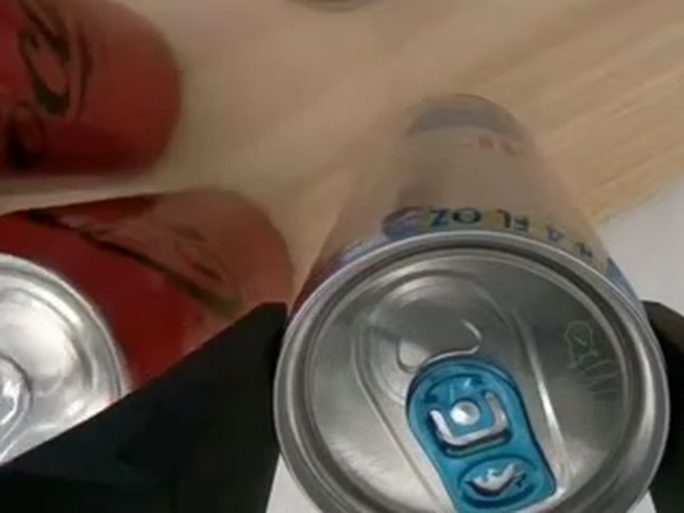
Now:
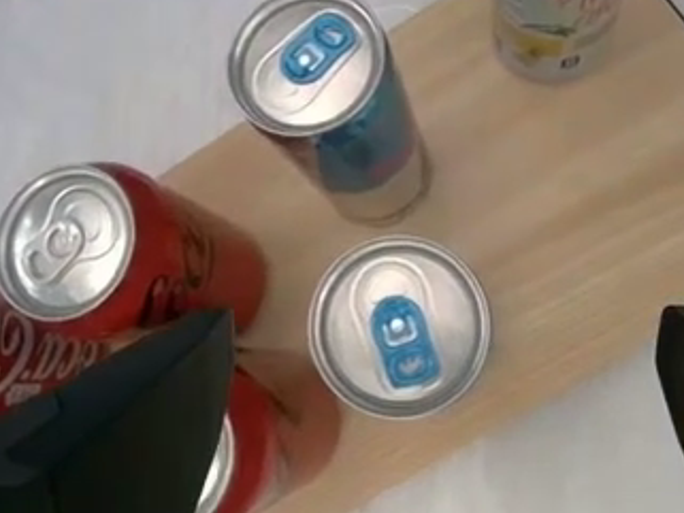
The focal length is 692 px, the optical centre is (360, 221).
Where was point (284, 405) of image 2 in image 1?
[213, 294]
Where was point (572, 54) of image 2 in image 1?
out of view
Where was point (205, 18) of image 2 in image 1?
out of view
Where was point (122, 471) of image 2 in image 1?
on the gripper
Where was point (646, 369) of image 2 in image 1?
[683, 199]
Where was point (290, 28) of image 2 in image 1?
out of view
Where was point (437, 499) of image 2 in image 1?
hidden
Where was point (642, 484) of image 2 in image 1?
hidden
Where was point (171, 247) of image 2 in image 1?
out of view
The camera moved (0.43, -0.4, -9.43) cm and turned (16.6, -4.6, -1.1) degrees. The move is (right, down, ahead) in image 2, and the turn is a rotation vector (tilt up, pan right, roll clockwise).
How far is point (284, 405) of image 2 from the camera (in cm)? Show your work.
Same point in image 1: (213, 294)
Lens distortion: small
Without the rotation = (213, 294) rotated by (-16.6, 4.6, 1.1) degrees = (258, 504)
Parallax in y = 504 - 405 = 99 px
Pixels from centre = 504 - 221 = 283 px
Depth = (focal length · move down - pixels from centre · move ahead) / parallax = (692 · (-0.4) - 283 · (-9.43)) / 99 = (-276.8 - (-2668.69)) / 99 = 2391.89 / 99 = 24.2 cm
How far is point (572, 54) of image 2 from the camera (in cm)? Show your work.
Same point in image 1: out of view, so can't triangulate
Depth by eye ≈ 30.4 cm
